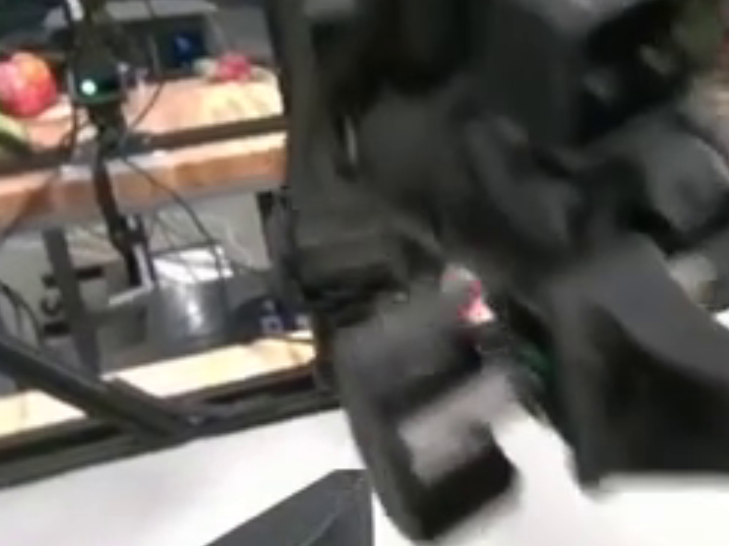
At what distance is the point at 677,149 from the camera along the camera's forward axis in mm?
225

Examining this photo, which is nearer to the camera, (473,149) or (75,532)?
(473,149)

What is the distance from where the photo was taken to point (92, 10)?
6.380 ft

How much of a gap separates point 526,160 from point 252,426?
1.662ft

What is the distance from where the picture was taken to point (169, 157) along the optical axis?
1.677 meters

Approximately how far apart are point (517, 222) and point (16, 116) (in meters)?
1.794

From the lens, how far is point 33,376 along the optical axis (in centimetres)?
67.2

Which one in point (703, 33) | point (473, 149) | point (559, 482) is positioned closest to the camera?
point (703, 33)

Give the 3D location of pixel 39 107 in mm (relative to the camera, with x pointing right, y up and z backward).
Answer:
(-561, 290, -1904)

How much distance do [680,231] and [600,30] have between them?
0.162ft

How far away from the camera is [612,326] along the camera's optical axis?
19.2 cm

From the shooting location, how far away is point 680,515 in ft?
1.683

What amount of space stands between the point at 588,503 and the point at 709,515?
0.232 feet

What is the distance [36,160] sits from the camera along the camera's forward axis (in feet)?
5.728

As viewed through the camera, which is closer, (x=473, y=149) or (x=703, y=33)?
(x=703, y=33)

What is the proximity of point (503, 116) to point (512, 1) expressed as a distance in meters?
0.031

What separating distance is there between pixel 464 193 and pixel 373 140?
56 mm

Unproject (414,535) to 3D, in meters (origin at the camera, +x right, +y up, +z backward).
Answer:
(0.011, -0.055, -0.200)

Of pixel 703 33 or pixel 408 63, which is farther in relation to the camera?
pixel 408 63

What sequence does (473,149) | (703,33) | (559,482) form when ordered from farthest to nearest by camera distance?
(559,482), (473,149), (703,33)

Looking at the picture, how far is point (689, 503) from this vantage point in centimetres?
52.1

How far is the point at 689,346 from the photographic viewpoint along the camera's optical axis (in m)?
0.186

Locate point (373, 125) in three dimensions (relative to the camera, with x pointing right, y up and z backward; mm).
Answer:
(4, 44, -303)
